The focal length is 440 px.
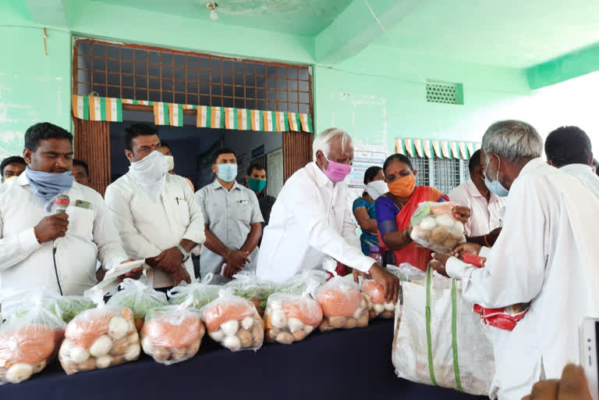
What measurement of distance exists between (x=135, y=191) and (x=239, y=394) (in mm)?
1599

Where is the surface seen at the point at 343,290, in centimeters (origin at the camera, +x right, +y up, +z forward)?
(18, -38, 182)

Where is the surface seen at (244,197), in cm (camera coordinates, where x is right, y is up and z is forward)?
(-53, 3, 417)

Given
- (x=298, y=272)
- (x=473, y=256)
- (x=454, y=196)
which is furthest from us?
(x=454, y=196)

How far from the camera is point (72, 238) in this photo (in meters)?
2.10

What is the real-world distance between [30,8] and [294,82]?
3.00 metres

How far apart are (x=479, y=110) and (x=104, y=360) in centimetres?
665

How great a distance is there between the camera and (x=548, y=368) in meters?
1.35

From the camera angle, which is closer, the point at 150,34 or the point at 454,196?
the point at 454,196

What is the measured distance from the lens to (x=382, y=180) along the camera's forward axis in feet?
13.8

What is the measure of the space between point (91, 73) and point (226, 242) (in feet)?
7.53

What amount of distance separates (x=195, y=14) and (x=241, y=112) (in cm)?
117

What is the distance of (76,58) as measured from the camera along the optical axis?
14.6ft

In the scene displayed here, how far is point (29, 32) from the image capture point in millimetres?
4215

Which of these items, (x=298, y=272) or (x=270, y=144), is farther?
(x=270, y=144)

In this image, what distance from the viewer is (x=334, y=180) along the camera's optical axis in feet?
8.12

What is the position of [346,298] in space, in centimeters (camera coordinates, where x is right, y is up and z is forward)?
(20, -41, 181)

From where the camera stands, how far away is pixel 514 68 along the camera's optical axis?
278 inches

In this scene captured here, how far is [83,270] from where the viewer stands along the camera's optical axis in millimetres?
2127

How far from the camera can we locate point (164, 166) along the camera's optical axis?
279cm

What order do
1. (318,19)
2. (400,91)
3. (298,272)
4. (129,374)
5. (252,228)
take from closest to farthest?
(129,374), (298,272), (252,228), (318,19), (400,91)

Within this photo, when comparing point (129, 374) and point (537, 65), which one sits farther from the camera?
point (537, 65)

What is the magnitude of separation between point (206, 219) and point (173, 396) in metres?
2.70
